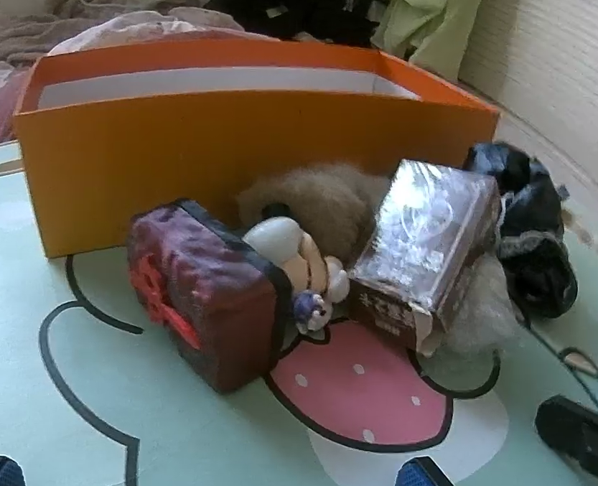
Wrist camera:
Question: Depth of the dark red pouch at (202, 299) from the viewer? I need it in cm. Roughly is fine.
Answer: Close to 11 centimetres.

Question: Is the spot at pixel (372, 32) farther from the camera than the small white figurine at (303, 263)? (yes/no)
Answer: Yes

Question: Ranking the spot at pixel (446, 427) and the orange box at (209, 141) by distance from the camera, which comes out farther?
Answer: My answer is the orange box at (209, 141).

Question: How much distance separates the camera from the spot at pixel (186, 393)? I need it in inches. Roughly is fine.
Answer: I'd say 5 inches.

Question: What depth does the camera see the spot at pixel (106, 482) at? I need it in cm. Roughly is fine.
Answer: 10 centimetres.

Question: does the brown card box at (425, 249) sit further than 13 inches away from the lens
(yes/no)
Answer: No

